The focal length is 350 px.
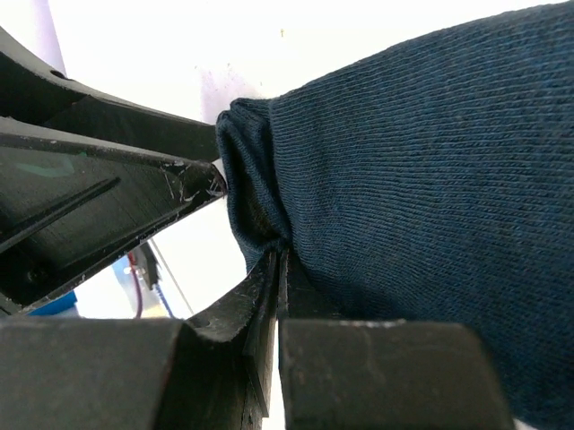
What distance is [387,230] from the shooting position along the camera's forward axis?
9.3 centimetres

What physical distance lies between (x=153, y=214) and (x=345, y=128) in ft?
0.25

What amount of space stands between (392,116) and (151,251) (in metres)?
0.39

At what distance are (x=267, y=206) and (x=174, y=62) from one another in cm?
11.1

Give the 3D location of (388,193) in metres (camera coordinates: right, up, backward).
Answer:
(0.024, 0.005, -0.090)

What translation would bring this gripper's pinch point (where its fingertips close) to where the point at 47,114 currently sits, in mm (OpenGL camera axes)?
(-102, 61, -2)

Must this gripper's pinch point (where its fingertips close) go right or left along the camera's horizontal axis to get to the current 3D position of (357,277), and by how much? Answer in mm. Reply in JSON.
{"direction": "right", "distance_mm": 25}

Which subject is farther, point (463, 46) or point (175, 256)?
point (175, 256)

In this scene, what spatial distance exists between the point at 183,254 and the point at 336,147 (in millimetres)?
233

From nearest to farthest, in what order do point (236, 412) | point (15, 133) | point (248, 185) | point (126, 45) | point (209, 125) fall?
point (236, 412), point (15, 133), point (248, 185), point (209, 125), point (126, 45)

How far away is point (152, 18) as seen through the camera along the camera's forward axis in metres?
0.20

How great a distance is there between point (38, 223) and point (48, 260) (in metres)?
0.02

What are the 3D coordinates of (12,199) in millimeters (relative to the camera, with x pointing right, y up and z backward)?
(-93, 5, -115)

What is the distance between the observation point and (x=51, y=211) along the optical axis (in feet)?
0.38

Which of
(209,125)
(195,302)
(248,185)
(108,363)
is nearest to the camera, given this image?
(108,363)

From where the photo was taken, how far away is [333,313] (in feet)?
0.26

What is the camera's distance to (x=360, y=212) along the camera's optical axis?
0.10 m

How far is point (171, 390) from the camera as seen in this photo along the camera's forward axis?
32mm

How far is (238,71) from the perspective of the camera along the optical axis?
14.3 cm

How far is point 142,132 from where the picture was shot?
15.9cm

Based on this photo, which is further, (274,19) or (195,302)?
(195,302)

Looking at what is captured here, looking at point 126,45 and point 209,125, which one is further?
point 126,45

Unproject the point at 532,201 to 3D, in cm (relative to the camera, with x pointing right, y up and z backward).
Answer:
(4.3, 0.2, -6.2)

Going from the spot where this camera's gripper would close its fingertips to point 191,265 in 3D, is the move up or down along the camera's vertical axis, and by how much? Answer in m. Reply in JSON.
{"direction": "down", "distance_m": 0.025}

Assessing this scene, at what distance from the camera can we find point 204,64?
0.536 ft

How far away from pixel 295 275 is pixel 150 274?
0.36m

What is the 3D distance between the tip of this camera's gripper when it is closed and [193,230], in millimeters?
129
